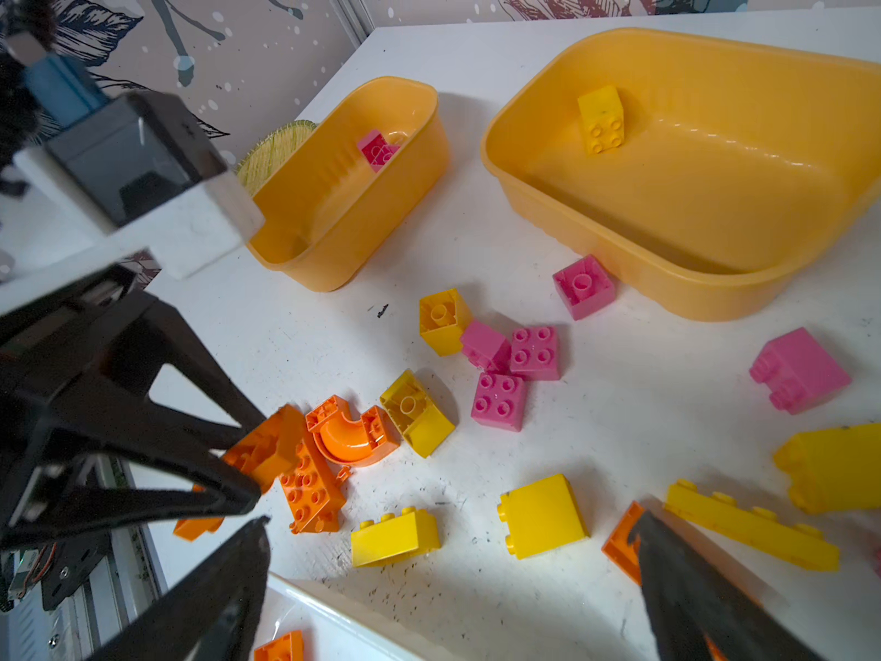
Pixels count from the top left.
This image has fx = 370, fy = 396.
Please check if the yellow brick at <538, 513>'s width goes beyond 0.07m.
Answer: no
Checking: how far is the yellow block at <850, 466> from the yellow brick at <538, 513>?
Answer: Straight line: 14cm.
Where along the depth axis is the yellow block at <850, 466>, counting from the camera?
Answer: The depth is 16cm.
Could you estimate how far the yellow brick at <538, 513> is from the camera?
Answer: 20cm or so.
